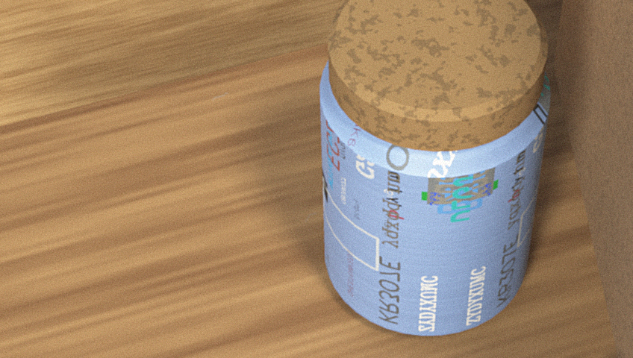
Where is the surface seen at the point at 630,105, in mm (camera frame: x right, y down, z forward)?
(83, -19, 391)

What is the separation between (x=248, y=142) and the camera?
48.0cm

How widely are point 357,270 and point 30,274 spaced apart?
0.10 meters

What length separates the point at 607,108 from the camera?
42.0cm

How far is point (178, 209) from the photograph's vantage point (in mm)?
463

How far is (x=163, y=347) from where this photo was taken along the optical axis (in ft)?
1.41

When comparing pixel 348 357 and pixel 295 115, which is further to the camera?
pixel 295 115

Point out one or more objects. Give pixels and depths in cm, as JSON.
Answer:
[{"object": "jar", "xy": [431, 157], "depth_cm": 36.9}]

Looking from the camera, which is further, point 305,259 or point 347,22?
point 305,259

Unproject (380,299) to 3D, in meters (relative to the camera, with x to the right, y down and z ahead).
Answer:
(0.018, 0.034, 0.416)

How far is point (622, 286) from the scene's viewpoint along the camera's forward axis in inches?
16.27

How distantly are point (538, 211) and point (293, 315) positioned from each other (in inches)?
3.33

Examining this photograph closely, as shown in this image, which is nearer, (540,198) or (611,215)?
(611,215)

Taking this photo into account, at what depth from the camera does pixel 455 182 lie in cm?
37.1

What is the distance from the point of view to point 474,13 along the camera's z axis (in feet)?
1.24

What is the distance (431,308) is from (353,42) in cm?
8.4

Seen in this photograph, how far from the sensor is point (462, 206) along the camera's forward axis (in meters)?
0.38
